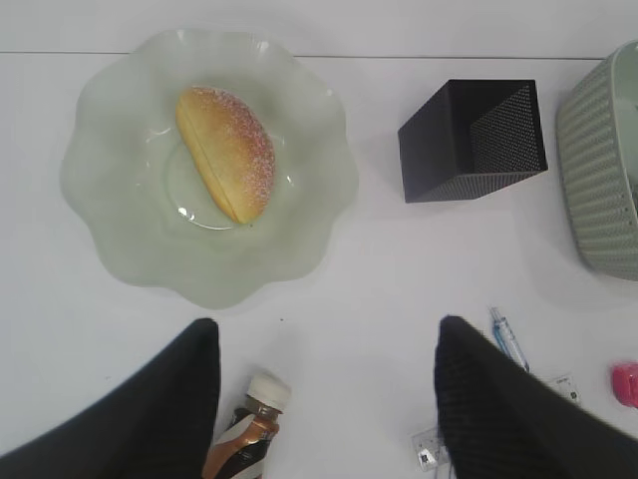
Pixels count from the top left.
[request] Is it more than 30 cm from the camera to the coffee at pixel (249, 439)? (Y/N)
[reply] Y.
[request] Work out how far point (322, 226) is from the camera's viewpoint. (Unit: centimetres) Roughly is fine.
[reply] The camera is 39 cm from point (322, 226).
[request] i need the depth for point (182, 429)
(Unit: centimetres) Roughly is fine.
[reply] Maybe 9 cm.
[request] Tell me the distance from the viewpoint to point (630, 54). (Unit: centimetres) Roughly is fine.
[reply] 45 cm from the camera.
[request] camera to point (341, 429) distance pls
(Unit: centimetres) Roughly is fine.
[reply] Somewhere near 41 cm.
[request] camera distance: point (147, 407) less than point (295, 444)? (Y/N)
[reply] Y.
